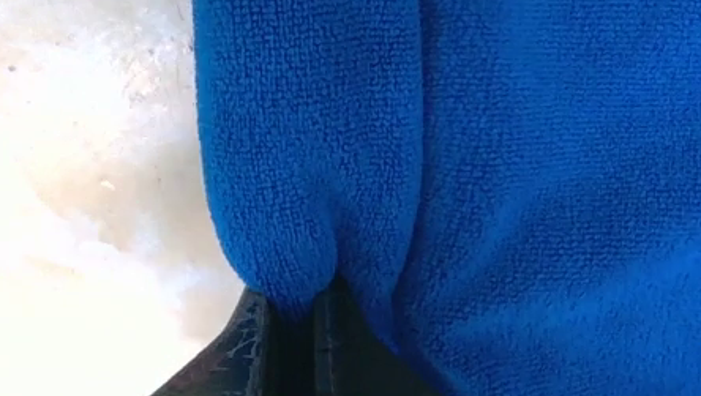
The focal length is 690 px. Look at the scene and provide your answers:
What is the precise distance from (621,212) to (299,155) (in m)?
0.069

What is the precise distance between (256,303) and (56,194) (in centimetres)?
5.6

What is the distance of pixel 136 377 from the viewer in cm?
15.8

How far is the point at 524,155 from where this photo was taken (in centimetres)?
13.8

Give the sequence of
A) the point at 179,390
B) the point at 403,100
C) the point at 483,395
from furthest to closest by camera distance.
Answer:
the point at 483,395 > the point at 403,100 > the point at 179,390

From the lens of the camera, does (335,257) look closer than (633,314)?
Yes

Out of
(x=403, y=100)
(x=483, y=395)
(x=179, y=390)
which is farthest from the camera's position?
(x=483, y=395)

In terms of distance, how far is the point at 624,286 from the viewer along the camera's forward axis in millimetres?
146

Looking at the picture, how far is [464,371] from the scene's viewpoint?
0.146 m

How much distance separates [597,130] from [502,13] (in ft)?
0.103

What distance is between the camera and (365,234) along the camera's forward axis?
127mm

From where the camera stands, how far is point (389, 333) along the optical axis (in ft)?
0.456

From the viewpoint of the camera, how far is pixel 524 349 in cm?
14.8

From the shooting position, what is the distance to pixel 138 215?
148mm

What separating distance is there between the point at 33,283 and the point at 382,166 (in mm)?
84

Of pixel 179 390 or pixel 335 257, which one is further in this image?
pixel 335 257

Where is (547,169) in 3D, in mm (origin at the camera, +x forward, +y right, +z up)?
(140, 40, 6)

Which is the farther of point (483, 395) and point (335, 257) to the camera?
point (483, 395)

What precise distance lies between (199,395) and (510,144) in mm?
81

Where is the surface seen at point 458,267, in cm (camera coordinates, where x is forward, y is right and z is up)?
(13.9, 2.2, -1.4)

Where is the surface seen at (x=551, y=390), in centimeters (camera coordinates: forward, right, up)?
(15.1, 4.4, -4.2)

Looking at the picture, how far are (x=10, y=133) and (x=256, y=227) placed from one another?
61 millimetres

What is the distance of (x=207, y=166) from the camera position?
0.121m
